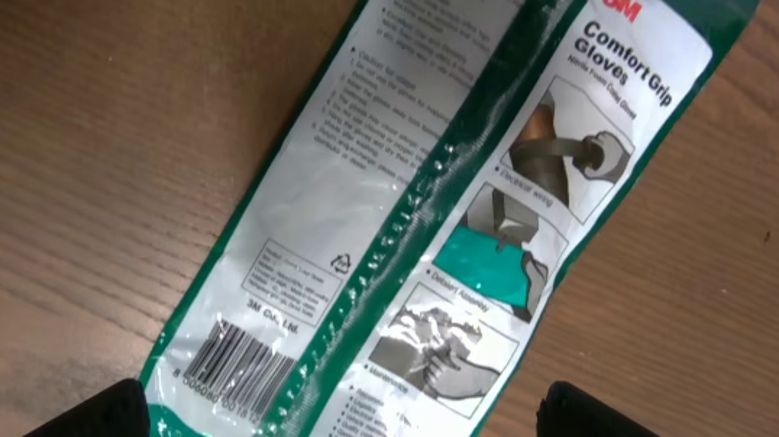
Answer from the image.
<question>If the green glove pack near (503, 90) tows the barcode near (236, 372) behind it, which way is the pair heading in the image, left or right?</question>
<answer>Right</answer>
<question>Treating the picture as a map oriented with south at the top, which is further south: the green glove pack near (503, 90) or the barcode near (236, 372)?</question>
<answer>The green glove pack</answer>
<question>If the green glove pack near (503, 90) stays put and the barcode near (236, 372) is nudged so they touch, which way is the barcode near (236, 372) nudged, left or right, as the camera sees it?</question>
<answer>Right</answer>
